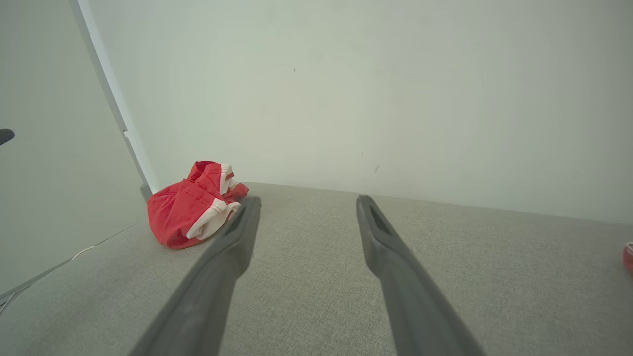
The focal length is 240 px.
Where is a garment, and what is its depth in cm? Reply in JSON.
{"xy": [193, 204], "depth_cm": 35.3}
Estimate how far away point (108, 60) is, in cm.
95.5
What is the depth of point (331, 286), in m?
0.24
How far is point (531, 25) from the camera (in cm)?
33.4
